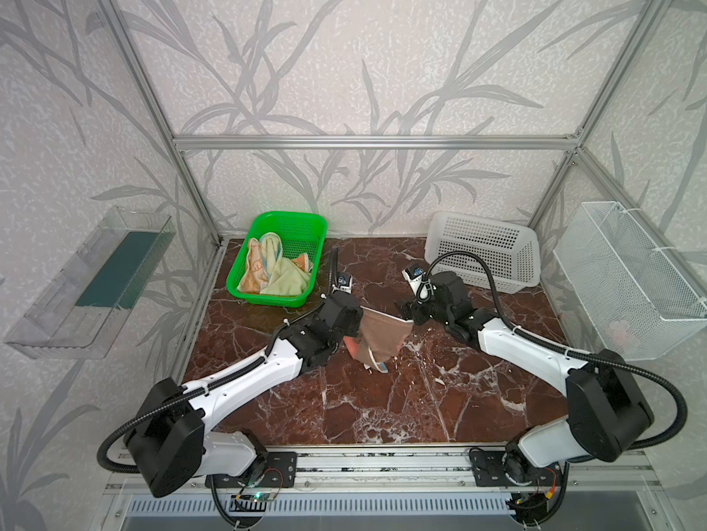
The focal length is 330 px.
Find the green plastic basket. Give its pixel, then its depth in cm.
(304, 233), 115.4 cm
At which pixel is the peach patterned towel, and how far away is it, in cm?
(255, 278), 103.3 cm
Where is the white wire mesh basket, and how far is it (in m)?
(651, 316), 0.615 m
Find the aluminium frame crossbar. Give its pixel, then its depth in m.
(574, 142), 0.960 m
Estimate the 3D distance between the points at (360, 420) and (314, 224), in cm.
67.6
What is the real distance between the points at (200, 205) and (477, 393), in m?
1.05
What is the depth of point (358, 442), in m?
0.80
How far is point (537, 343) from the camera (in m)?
0.53
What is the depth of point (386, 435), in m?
0.81
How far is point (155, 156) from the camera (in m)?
0.92
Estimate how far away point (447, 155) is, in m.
1.03
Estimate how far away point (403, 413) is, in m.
0.84
